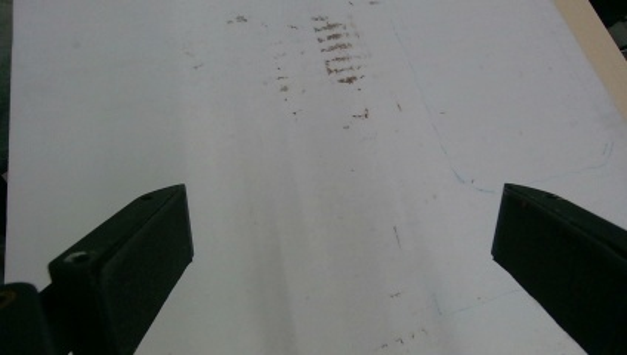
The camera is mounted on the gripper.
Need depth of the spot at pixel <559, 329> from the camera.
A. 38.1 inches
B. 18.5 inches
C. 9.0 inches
C
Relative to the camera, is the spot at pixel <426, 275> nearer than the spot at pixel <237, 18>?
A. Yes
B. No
A
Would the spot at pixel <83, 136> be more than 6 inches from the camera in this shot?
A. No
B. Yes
B
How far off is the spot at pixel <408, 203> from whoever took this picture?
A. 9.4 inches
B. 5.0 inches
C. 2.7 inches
A
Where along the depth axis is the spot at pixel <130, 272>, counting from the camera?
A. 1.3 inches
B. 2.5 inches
B
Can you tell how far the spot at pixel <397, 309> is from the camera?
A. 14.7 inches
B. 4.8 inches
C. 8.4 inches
C
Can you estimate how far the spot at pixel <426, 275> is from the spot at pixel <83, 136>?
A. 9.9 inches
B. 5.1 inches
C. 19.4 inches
A
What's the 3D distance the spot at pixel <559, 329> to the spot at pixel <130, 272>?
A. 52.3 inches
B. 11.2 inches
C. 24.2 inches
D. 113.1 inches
B
